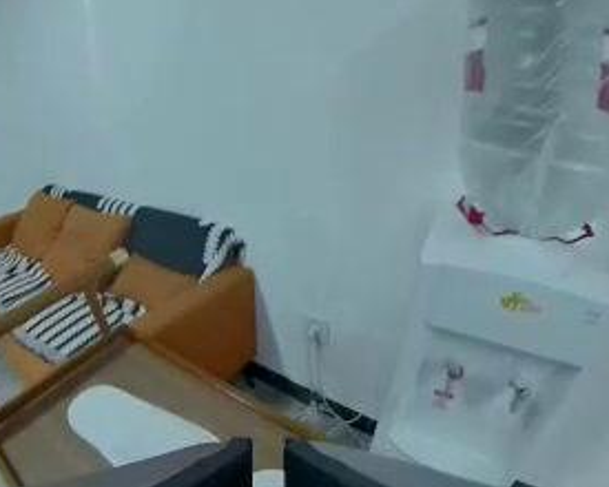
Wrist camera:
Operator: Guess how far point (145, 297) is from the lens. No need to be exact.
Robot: 104 centimeters
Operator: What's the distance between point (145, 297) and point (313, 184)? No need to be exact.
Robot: 68 centimeters
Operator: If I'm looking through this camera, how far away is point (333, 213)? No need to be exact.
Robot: 85 centimeters
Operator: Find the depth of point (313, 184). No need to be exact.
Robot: 86 centimeters
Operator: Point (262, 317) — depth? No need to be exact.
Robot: 113 centimeters
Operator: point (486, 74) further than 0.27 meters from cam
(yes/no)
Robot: Yes
